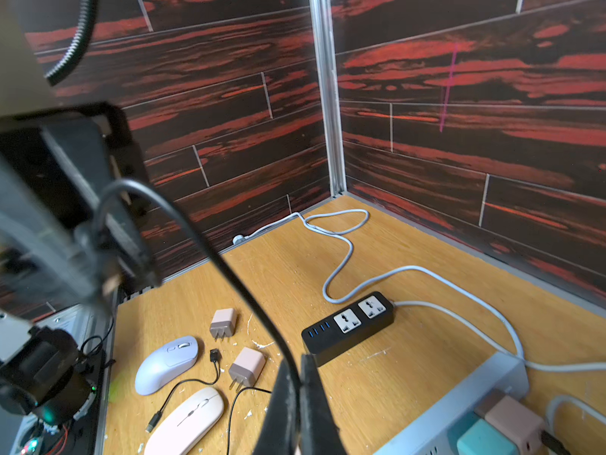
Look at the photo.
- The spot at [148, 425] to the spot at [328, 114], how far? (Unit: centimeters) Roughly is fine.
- about 79 cm
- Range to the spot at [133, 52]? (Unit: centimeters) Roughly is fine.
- about 51 cm
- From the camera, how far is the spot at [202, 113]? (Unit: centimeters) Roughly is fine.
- about 61 cm
